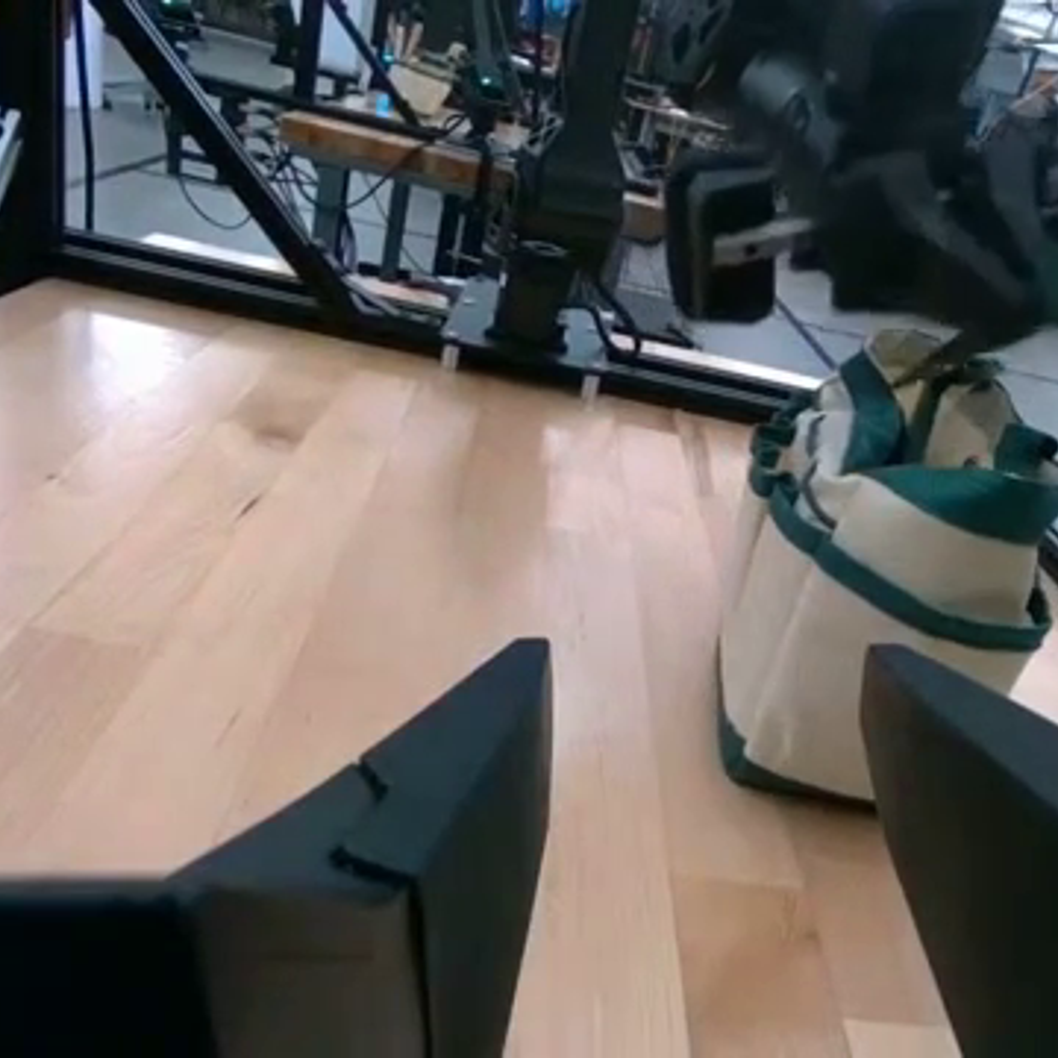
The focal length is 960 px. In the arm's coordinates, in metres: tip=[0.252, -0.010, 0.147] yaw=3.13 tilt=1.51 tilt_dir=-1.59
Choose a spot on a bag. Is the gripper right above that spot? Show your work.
Bag: pixel (912, 489)
Spot straight below the gripper: below the image
Error right in the image ≈ 0.087 m
Error up in the image ≈ 0.187 m
Image right, in the arm's axes = (cos(yaw), sin(yaw)) = (cos(3.13), sin(3.13)) = (-1.000, 0.012)
Image up, in the arm's axes = (-sin(yaw), cos(yaw)) = (-0.012, -1.000)
Move = error right · image right + error up · image up = 0.087 · (-1.000, 0.012) + 0.187 · (-0.012, -1.000) = (-0.089, -0.186) m
Goal = tip + move = (0.252, -0.010) + (-0.089, -0.186) = (0.163, -0.196) m
Distance to move = √((-0.089)² + (-0.186)²) = 0.206 m
Lined up (within 0.02 m)? 0.206 ≥ 0.02, so no
